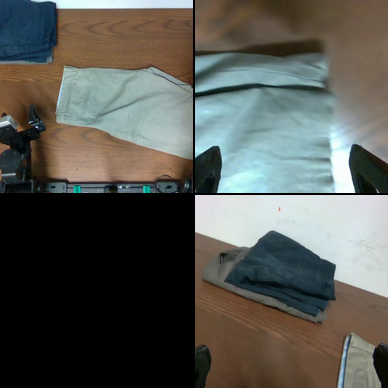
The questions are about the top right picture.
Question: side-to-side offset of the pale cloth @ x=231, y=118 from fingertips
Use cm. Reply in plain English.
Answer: Best guess: 5.4 cm left.

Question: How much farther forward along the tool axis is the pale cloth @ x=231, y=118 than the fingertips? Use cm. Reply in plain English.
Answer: Roughly 8.1 cm.

